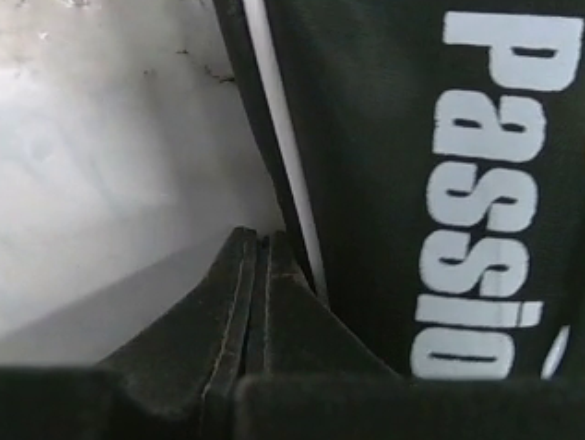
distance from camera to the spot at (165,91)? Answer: About 143 millimeters.
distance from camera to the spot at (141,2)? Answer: About 139 millimeters.
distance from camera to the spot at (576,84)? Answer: About 111 millimeters.
